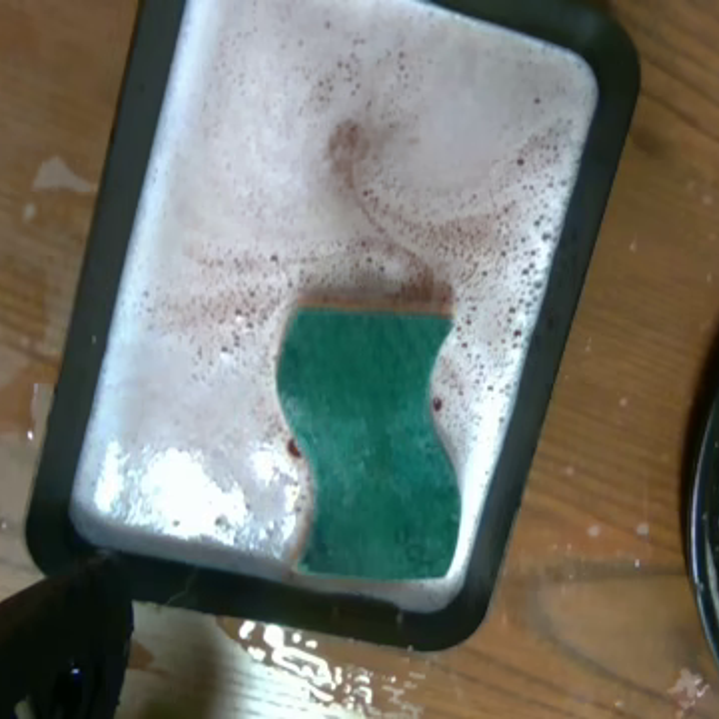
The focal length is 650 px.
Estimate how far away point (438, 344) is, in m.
0.284
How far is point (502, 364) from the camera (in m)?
0.291
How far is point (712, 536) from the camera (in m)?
0.323
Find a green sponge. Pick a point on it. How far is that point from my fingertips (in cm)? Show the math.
Where the fingertips would meet: pixel (424, 590), depth ≈ 9.5 cm
Green sponge: pixel (356, 358), depth ≈ 27.5 cm
Forward = object depth − fingertip depth = 27.5 − 9.5 = 18.0 cm
Right of the fingertips ≈ -3.0 cm
Down from the fingertips ≈ -3.5 cm
Total distance = √(forward² + right² + down²) = √(18.0² + (-3.0)² + (-3.5)²) = 18.6 cm
